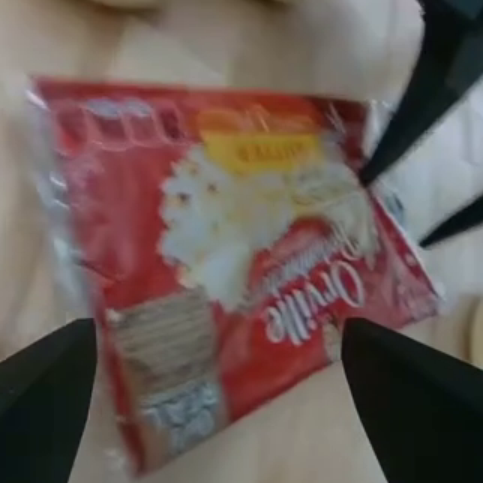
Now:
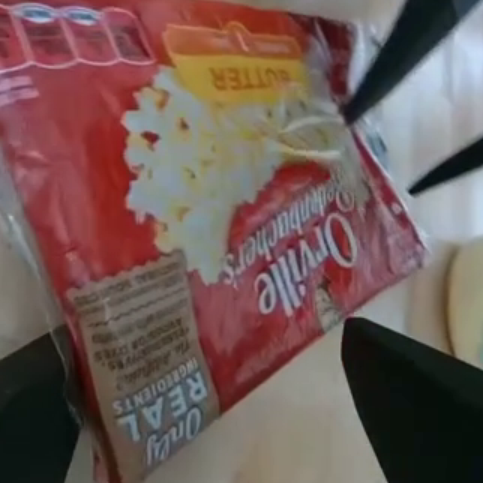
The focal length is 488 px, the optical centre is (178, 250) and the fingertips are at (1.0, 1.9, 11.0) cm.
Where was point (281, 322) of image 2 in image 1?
[289, 350]
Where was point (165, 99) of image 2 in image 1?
[197, 169]
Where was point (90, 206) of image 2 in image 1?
[130, 251]
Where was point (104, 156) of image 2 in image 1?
[145, 213]
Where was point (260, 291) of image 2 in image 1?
[268, 323]
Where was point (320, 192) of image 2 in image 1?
[329, 243]
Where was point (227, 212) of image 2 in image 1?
[246, 256]
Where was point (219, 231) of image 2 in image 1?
[239, 271]
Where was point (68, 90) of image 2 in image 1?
[123, 165]
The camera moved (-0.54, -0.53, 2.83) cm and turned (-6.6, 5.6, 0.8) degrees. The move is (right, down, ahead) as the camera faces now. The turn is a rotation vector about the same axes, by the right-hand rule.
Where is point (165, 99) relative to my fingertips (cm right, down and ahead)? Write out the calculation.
Match in image 1: (197, 169)
Lens distortion: small
With the camera's turn undone = (197, 169) rotated by (6.6, -5.6, -0.8) degrees = (148, 110)
Shift in x = 148 − 165 = -17 px
Pixels from centre = 148 − 178 = -30 px
Depth = (focal length × move right − pixels from centre × move ahead) ÷ shift = (488 × (-0.54) − (-30) × 2.83) ÷ (-17) = (-263.52 − (-84.9)) ÷ (-17) = -178.62 ÷ (-17) = 10.5 cm
Right of the camera = (x − centre x) × depth ÷ focal length = (165 − 178) × 10.5 ÷ 488 = -0.3 cm
Down from the camera = (y − centre y) × depth ÷ focal length = (99 − 250) × 10.5 ÷ 488 = -3.2 cm
From the fingertips = (right, down, depth) − fingertips = (-0.3, -3.2, 10.5) − (1.0, 1.9, 11.0) = (-1.3, -5.1, -0.5) cm
Between the fingers? no
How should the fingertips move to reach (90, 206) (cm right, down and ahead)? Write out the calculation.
Match in image 1: (130, 251)
Lens distortion: small
With the camera's turn undone = (130, 251) rotated by (6.6, -5.6, -0.8) degrees = (80, 195)
Shift in y = 195 − 206 = -11 px
Pixels from centre = 195 − 250 = -55 px
Depth = (focal length × move down − pixels from centre × move ahead) ÷ shift = (488 × (-0.53) − (-55) × 2.83) ÷ (-11) = (-258.64 − (-155.65)) ÷ (-11) = -102.99 ÷ (-11) = 9.4 cm
Right of the camera = (x − centre x) × depth ÷ focal length = (90 − 178) × 9.4 ÷ 488 = -1.7 cm
Down from the camera = (y − centre y) × depth ÷ focal length = (206 − 250) × 9.4 ÷ 488 = -0.8 cm
From the fingertips = (right, down, depth) − fingertips = (-1.7, -0.8, 9.4) − (1.0, 1.9, 11.0) = (-2.7, -2.7, -1.6) cm
Between the fingers? no
